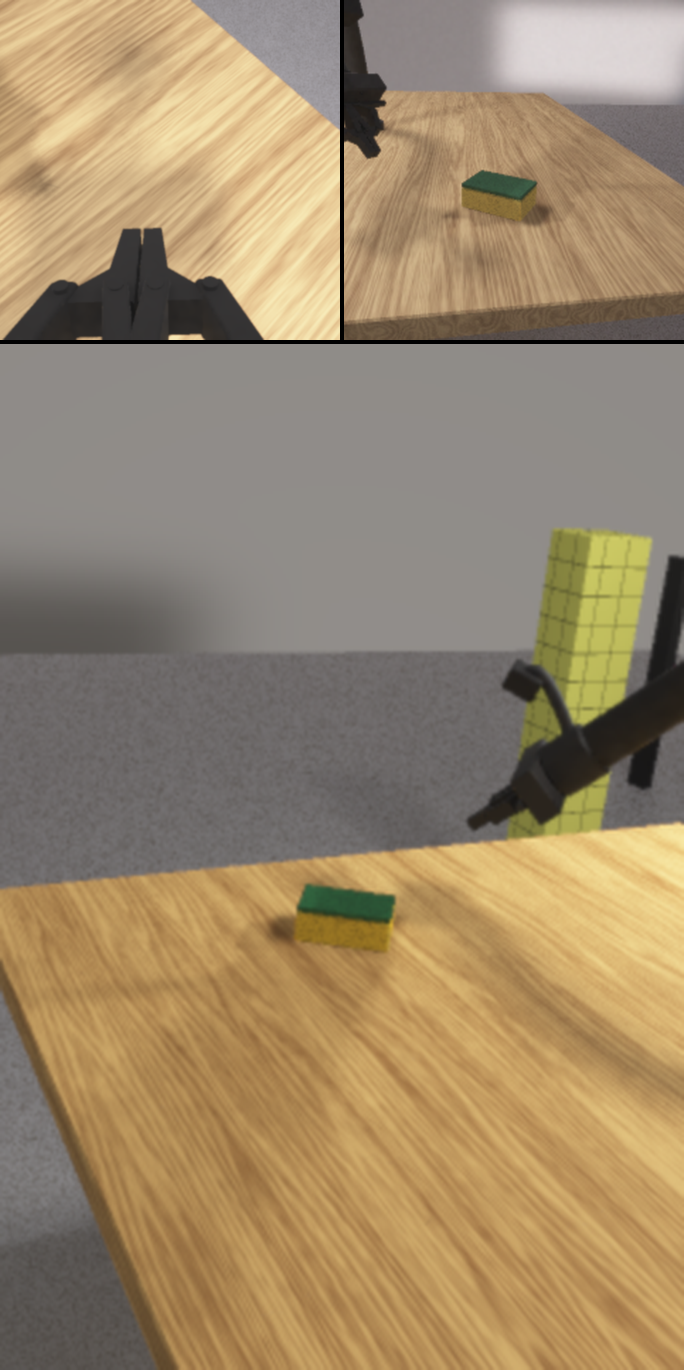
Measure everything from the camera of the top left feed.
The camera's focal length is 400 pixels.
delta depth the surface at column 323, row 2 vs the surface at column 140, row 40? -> approximately 37.1 inches
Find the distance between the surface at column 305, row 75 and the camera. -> approximately 44.3 inches
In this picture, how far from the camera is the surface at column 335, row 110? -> approximately 42.9 inches
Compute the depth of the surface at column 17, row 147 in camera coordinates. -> approximately 9.9 inches
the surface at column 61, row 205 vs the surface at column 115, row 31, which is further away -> the surface at column 115, row 31
